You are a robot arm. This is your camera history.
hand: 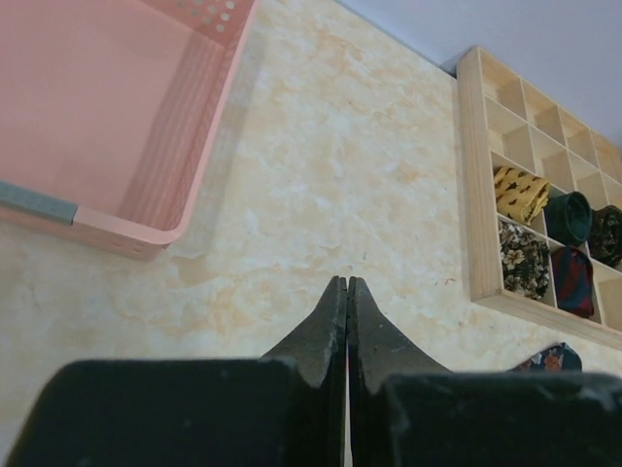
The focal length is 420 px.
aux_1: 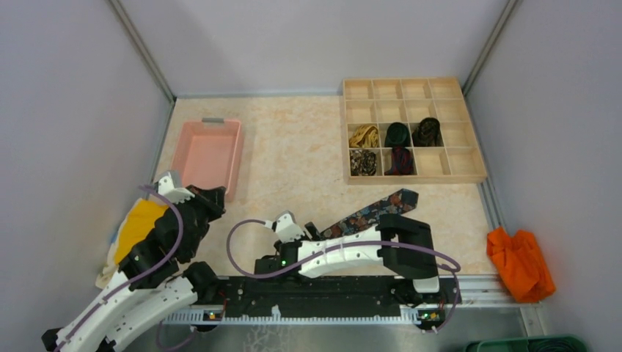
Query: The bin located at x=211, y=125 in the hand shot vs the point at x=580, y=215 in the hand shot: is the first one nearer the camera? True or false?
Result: true
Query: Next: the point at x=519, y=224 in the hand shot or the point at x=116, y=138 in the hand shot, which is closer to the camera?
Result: The point at x=116, y=138 in the hand shot is the nearer one.
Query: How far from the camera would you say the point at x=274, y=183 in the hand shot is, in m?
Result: About 0.449 m.
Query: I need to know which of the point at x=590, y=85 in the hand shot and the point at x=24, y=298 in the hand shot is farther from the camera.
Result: The point at x=590, y=85 in the hand shot is farther.
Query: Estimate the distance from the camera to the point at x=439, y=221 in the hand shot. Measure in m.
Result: It's about 0.554 m away.
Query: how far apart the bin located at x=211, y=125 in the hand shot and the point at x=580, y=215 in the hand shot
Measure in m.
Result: It's about 0.573 m.
